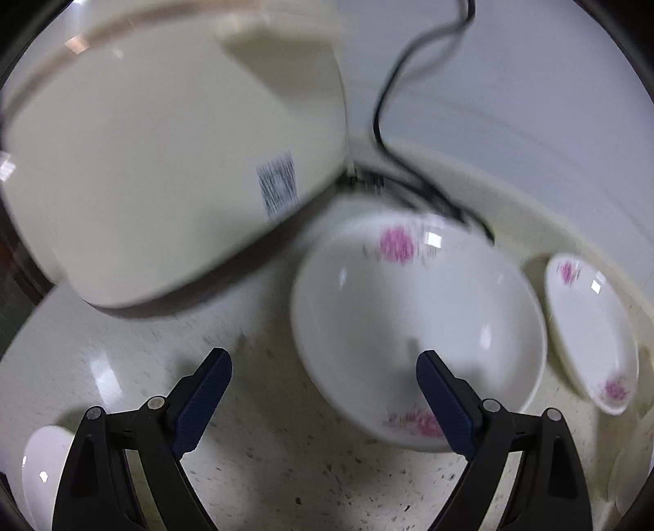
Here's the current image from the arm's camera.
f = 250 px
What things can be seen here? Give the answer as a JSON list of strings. ["cream appliance", "black cord", "round white dish with pink flowers", "oval white dish with pink flowers", "speckled counter", "black gripper fingers"]
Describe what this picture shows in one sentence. A black gripper reaches over a speckled pale counter holding white dishes with pink flowers, next to a large cream appliance and a black cord.
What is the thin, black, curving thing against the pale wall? It is a black cord.
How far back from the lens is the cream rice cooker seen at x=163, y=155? 3.0 inches
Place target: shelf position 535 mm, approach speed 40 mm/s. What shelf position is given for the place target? The shelf position given is 535 mm.
